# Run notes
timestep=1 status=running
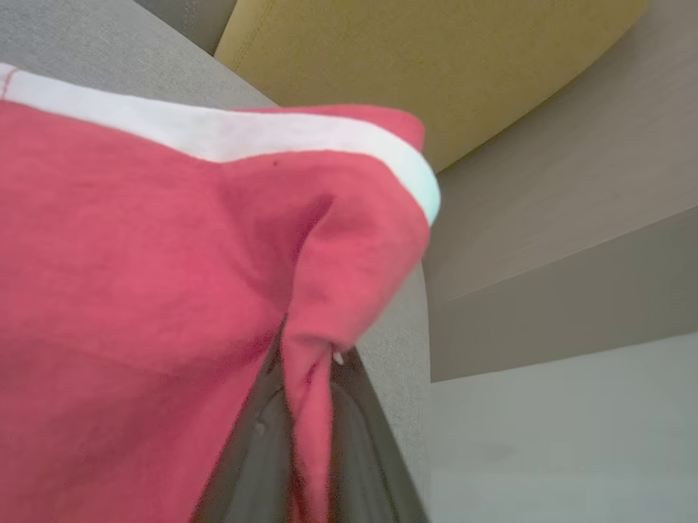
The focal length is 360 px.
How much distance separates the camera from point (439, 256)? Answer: Roughly 0.456 meters.
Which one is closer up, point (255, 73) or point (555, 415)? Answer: Point (255, 73) sits closer.
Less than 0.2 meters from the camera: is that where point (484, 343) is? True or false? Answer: false
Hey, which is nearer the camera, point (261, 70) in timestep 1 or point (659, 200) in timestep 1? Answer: Point (659, 200) in timestep 1.
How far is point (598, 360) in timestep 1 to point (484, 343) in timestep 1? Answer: About 0.157 meters apart.
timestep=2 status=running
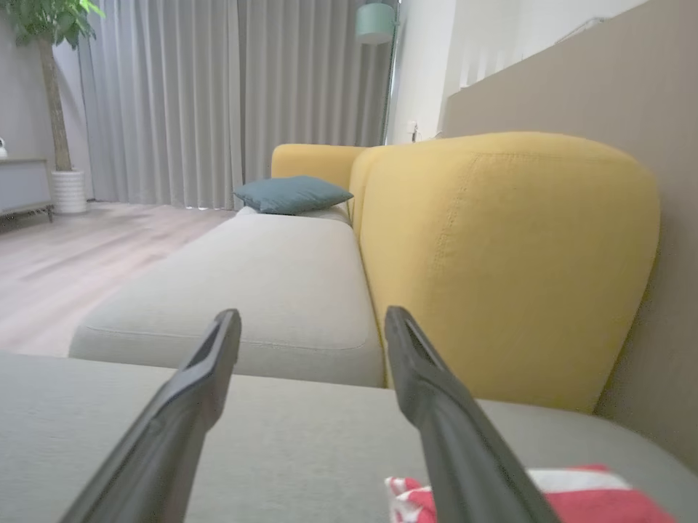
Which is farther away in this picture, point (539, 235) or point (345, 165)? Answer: The more distant is point (345, 165).
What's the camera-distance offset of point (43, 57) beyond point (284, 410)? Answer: Point (43, 57) sits 2.302 meters further back.
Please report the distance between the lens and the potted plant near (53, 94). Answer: Depth: 2.770 meters.
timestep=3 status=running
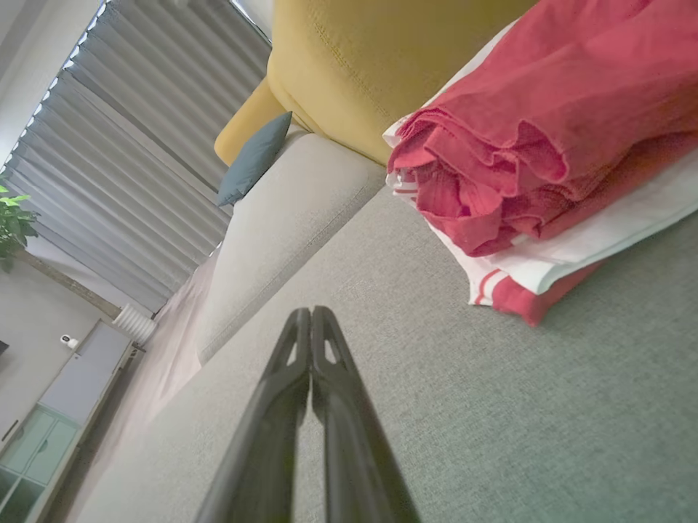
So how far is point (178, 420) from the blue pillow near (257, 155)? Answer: Roughly 1.484 meters.
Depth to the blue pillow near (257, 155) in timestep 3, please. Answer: 1.699 meters or so.
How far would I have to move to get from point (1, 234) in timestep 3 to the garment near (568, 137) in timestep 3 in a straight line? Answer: Just about 3.884 meters.
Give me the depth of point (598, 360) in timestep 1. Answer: About 0.506 meters from the camera.
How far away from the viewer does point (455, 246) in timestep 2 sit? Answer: It's roughly 0.485 meters from the lens.
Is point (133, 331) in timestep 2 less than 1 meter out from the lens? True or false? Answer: true
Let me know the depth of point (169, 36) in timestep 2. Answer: Approximately 3.282 meters.
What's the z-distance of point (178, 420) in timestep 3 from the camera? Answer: Roughly 0.409 meters.
